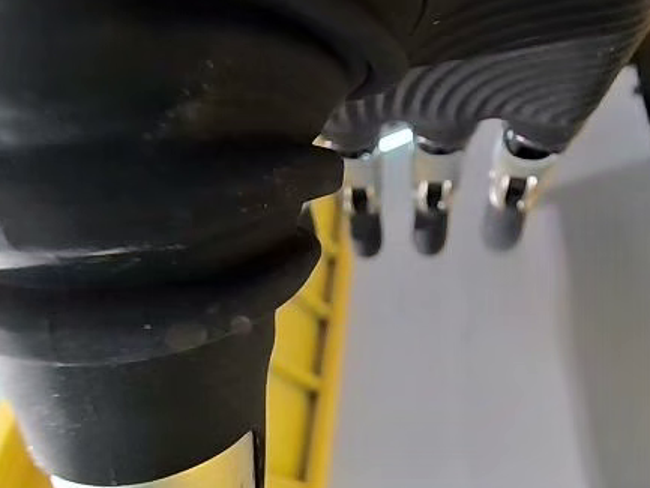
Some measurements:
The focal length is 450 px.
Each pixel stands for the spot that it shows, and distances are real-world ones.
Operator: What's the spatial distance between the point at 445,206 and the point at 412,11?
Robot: 123 millimeters.
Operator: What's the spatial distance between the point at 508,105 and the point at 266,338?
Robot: 75 millimeters.
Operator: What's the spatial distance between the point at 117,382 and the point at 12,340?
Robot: 14 millimeters.
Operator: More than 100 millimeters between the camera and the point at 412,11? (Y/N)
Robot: N.
